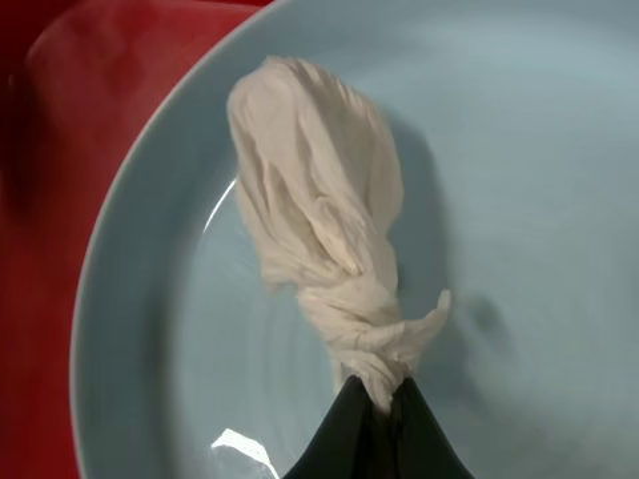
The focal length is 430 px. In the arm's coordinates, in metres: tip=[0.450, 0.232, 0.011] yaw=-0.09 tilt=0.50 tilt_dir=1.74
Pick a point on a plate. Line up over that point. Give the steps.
Plate: pixel (601, 124)
Going straight down, the gripper lands at: (386, 380)
Offset right in the image ≈ 0.049 m
Offset up in the image ≈ 0.061 m
Image right, in the arm's axes = (cos(yaw), sin(yaw)) = (cos(-0.09), sin(-0.09)) = (0.996, -0.090)
Image up, in the arm's axes = (-sin(yaw), cos(yaw)) = (0.090, 0.996)
Move = offset right × image right + offset up × image up = 0.049 × (0.996, -0.090) + 0.061 × (0.090, 0.996) = (0.054, 0.056) m
Goal = tip + move = (0.450, 0.232) + (0.054, 0.056) = (0.504, 0.288) m
Length of the move = √(0.054² + 0.056²) = 0.078 m
Lined up to begin with (within 0.02 m)? 0.078 ≥ 0.02, so no
